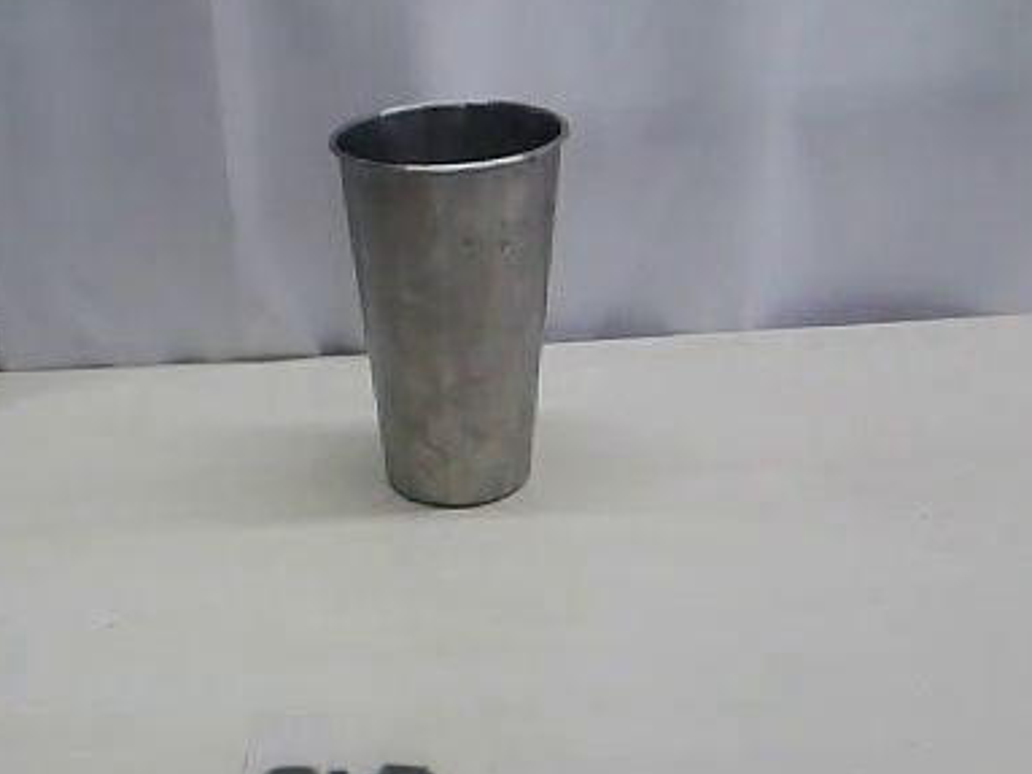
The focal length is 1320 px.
Q: Jaw opening for the cup at pixel 448,298?
A: 74mm
Q: What's the z-distance of the cup at pixel 448,298 from the camera?
A: 497mm
Q: Work out how long the cup at pixel 448,298 is.
A: 166mm
